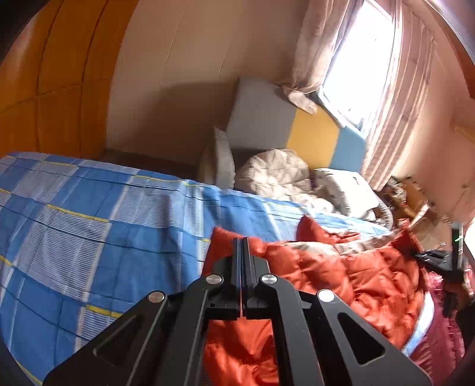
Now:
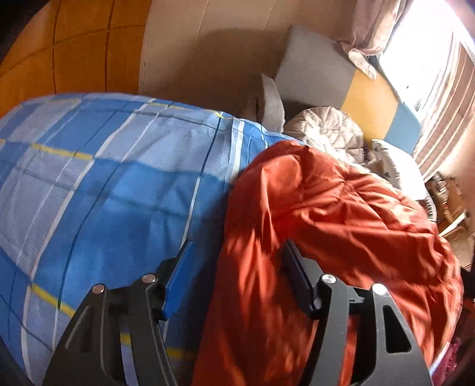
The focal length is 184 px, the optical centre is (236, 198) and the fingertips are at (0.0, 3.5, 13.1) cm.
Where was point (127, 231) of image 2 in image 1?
[149, 267]
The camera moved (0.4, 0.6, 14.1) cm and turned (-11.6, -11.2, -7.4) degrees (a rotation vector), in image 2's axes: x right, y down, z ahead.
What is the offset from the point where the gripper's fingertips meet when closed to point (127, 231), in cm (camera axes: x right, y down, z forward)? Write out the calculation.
Match in image 1: (149, 267)
Lens distortion: too large to triangulate
Depth by eye ≈ 13.6 cm
Right of the camera ≈ -9.4 cm
Down from the camera ≈ 2.8 cm
From the fingertips = (right, down, depth) − fingertips = (-9.4, 2.8, 13.6) − (0.0, 3.5, 13.1) = (-9.4, -0.7, 0.5) cm
Between the fingers? no
